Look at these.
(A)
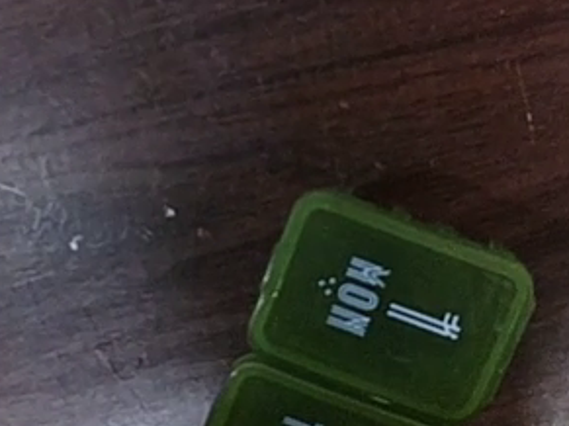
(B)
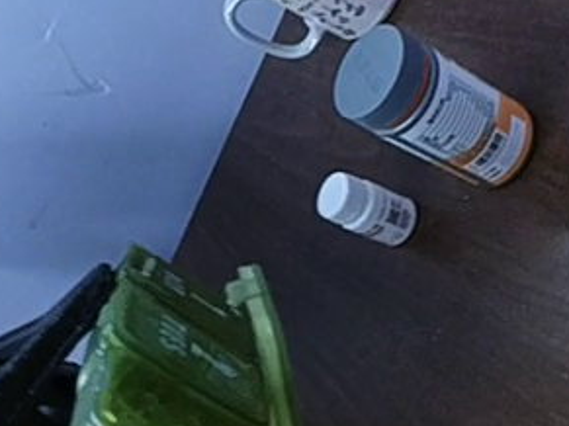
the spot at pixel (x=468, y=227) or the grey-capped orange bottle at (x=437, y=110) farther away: spot at pixel (x=468, y=227)
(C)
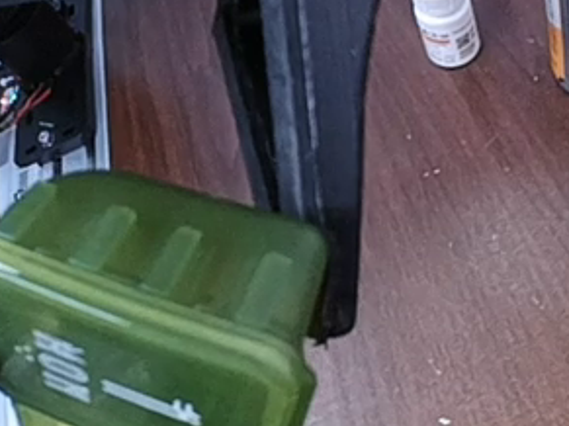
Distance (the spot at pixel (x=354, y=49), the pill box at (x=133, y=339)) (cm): 4
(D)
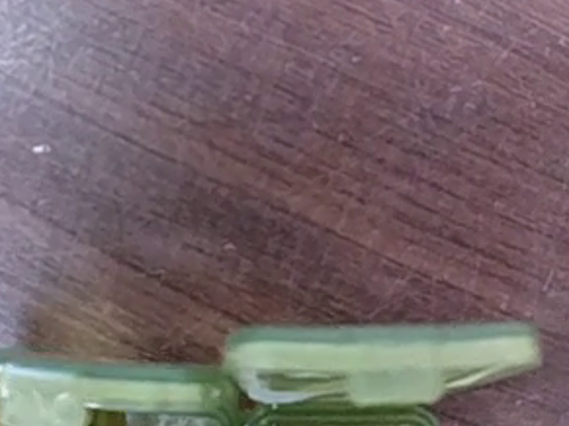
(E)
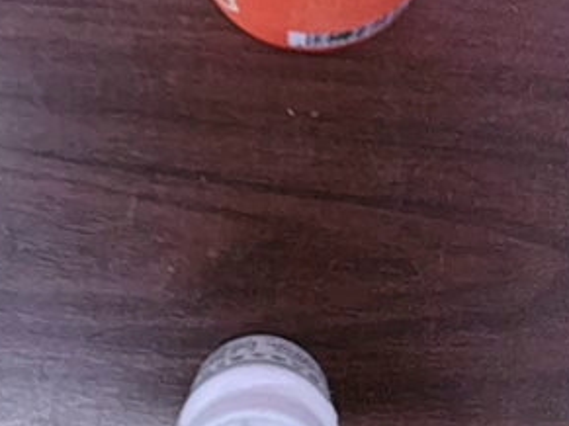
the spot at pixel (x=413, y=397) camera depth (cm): 15
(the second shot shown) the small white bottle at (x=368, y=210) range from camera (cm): 40
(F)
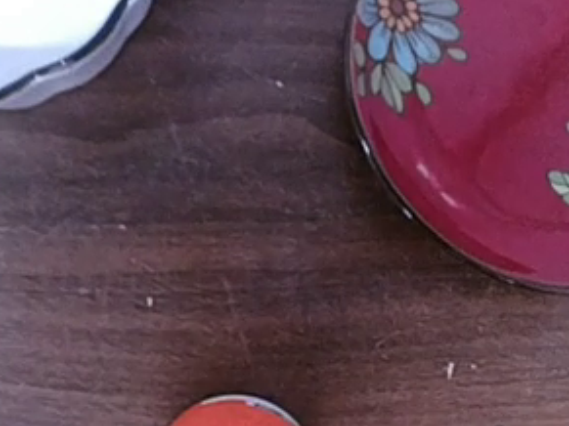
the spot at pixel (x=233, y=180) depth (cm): 23
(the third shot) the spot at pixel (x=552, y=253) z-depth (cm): 31
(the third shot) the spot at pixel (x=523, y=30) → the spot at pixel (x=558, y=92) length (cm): 5
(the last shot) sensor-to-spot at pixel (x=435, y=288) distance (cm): 23
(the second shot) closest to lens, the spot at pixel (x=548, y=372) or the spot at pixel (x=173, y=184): spot at pixel (x=548, y=372)
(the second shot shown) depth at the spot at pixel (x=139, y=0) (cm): 66
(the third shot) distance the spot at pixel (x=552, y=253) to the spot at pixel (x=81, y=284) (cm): 28
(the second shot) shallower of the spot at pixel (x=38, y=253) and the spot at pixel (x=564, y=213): spot at pixel (x=564, y=213)
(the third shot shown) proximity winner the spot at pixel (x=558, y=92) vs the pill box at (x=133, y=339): pill box at (x=133, y=339)
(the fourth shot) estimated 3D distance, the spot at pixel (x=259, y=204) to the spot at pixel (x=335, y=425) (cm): 5
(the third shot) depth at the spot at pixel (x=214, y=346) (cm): 6
